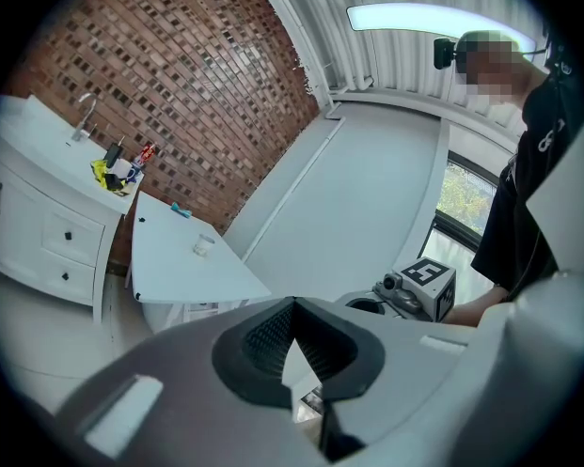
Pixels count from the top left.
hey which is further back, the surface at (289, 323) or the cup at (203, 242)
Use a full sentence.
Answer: Of the surface at (289, 323) and the cup at (203, 242), the camera is farther from the cup at (203, 242).
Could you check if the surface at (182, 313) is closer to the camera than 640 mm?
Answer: Yes.
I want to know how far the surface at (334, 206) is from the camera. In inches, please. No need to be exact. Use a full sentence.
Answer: The distance from the camera to the surface at (334, 206) is 38 in.
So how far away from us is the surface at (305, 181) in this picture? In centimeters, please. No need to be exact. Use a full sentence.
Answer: From the lens, the surface at (305, 181) is about 113 cm away.
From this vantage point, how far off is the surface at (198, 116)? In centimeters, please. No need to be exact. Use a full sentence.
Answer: From where the picture was taken, the surface at (198, 116) is about 68 cm away.
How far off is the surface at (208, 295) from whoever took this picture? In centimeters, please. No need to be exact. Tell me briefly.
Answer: The surface at (208, 295) sits 39 cm from the camera.
